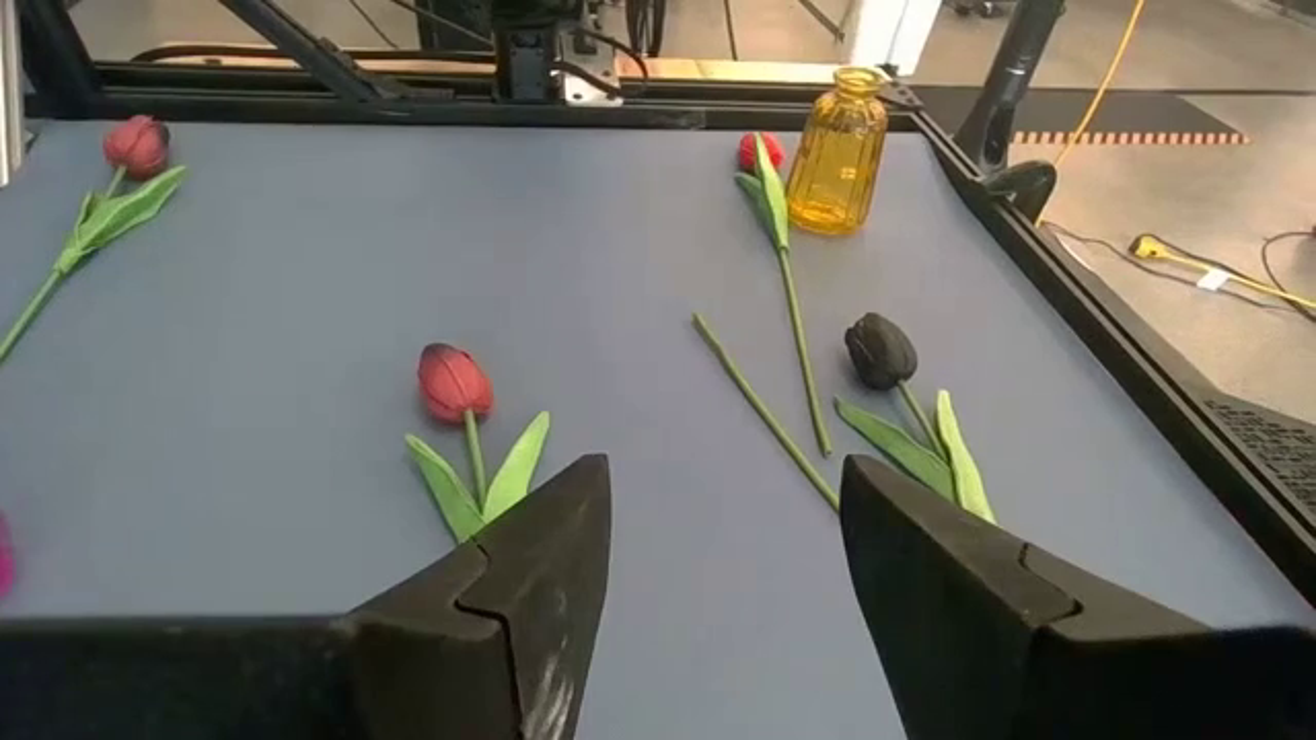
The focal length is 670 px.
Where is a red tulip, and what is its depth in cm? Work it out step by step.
Location: (455, 381)
Opposite edges: (420, 389), (482, 374)
Span in the image = sqrt((482 - 420)^2 + (389 - 374)^2) = 64 px
Physical span ≈ 3.2 cm
Depth = focal length * physical span / span in the image = 670 * 3.2 / 64 = 33.5 cm
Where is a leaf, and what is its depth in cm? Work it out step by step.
Location: (911, 455)
Opposite edges: (835, 400), (953, 486)
Span in the image = sqrt((953 - 835)^2 + (486 - 400)^2) = 146 px
Physical span ≈ 7.9 cm
Depth = focal length * physical span / span in the image = 670 * 7.9 / 146 = 36.3 cm
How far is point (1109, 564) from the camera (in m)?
0.32
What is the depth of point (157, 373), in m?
0.36
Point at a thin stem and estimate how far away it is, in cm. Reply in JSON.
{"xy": [702, 327], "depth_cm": 42.2}
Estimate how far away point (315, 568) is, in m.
0.29
